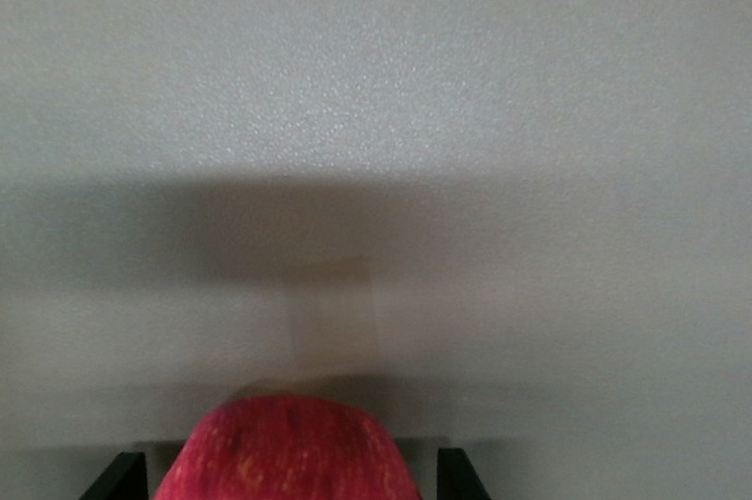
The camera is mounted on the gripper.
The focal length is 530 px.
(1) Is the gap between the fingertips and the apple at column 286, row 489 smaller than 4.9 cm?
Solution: no
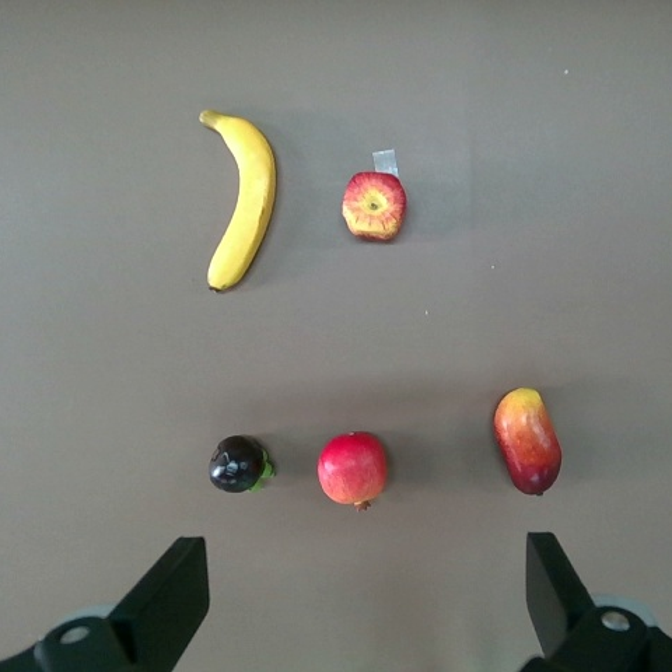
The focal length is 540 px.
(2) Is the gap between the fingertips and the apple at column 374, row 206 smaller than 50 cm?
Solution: yes
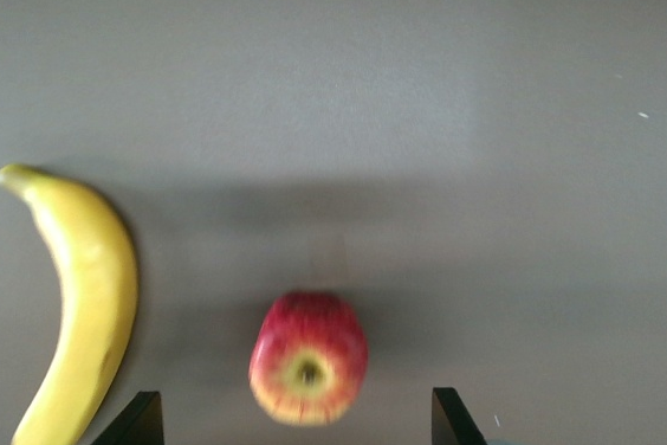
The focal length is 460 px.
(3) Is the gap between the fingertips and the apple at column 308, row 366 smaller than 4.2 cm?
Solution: no
